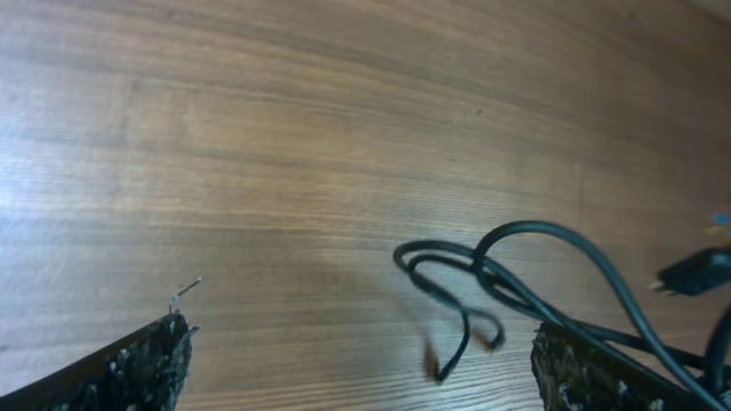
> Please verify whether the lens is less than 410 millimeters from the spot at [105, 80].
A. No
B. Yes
B. Yes
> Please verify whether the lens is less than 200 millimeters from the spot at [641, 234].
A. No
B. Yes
A. No
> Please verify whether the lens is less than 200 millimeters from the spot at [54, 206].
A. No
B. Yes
A. No
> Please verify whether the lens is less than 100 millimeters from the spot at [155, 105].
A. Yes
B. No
B. No
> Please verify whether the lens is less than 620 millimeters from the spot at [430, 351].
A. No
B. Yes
B. Yes
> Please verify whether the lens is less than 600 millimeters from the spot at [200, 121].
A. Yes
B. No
A. Yes
